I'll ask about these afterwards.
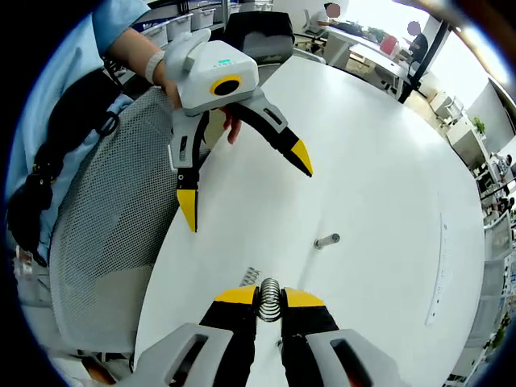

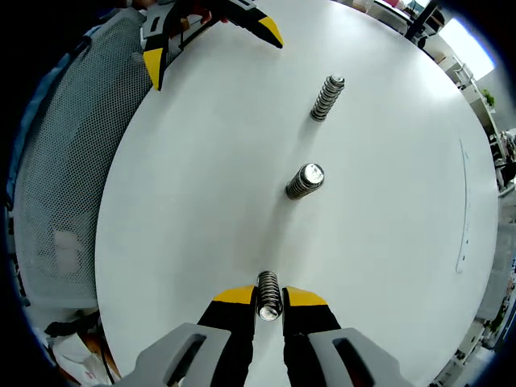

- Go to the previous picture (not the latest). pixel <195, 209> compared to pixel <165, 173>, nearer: pixel <195, 209>
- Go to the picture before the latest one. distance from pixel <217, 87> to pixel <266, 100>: 8.0 centimetres
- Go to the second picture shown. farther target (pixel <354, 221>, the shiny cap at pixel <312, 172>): pixel <354, 221>
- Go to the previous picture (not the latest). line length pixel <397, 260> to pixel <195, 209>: 34.7 centimetres
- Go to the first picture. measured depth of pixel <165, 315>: 19.3 centimetres
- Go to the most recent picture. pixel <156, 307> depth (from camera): 13.7 centimetres
